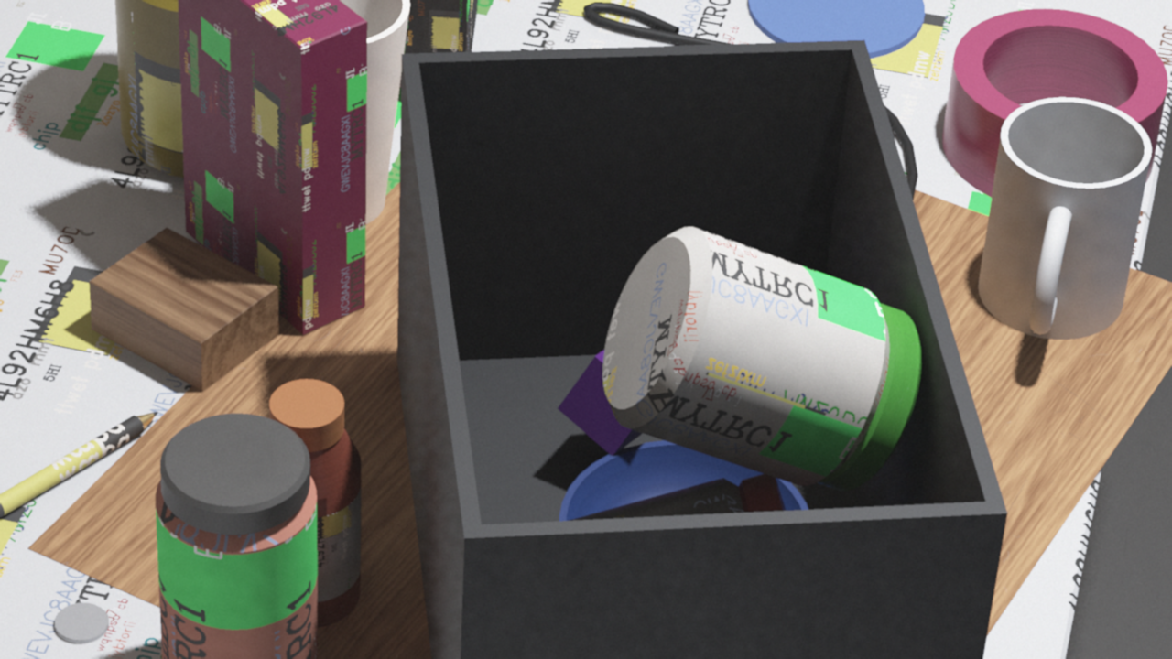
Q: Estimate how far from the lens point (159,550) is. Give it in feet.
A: I'd estimate 4.6ft.
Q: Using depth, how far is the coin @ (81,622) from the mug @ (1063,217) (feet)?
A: ~1.5ft
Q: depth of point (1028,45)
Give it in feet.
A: Looks like 5.8ft.
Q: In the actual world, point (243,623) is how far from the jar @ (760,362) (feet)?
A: Around 0.8ft.
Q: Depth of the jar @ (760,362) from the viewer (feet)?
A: 4.4ft.
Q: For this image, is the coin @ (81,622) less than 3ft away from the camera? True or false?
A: False.
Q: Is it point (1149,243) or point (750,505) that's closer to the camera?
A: Point (750,505) is nearer the lens.
